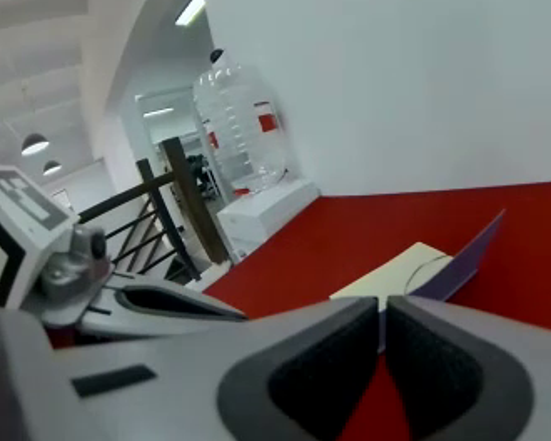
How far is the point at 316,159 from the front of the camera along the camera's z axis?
2.992ft

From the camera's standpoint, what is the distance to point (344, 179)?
2.825ft

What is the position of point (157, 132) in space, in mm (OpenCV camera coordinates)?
(-2179, -1461, 4527)

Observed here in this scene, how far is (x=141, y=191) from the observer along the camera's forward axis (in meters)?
2.14

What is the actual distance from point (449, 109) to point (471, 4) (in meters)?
0.28

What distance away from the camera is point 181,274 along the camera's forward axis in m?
3.00

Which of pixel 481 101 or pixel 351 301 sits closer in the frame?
pixel 351 301

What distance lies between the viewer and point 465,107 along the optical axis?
0.46m

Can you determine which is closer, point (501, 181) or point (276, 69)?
point (501, 181)

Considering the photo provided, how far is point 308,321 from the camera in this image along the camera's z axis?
86 millimetres

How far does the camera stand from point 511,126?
392 millimetres

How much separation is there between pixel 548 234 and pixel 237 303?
64.8 cm

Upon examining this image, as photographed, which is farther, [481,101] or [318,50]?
[318,50]

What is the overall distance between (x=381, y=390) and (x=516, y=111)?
0.64 meters

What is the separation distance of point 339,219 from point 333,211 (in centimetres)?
8.0

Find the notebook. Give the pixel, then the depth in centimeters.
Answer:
[394,274], 41.9 centimeters

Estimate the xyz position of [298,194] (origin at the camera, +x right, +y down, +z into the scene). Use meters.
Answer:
(0.079, -0.093, 0.929)

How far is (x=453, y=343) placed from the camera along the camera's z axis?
0.190ft
